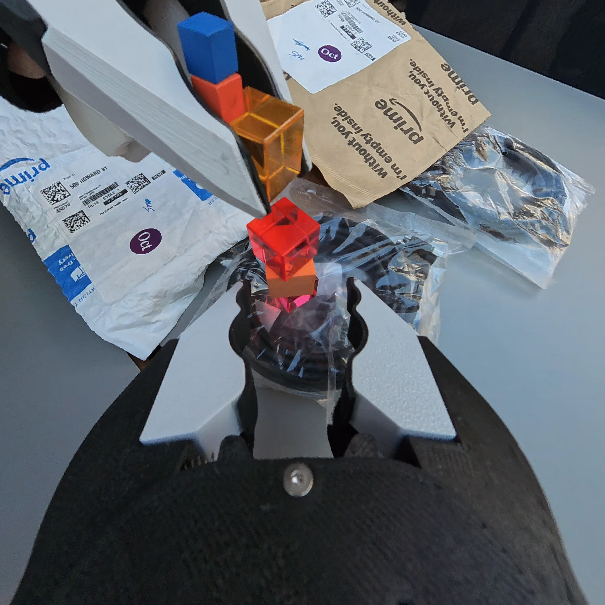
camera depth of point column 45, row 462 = 162mm.
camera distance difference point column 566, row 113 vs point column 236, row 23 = 234mm.
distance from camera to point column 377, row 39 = 276mm.
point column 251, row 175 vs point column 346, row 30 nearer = Point column 251, row 175.
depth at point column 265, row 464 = 52mm.
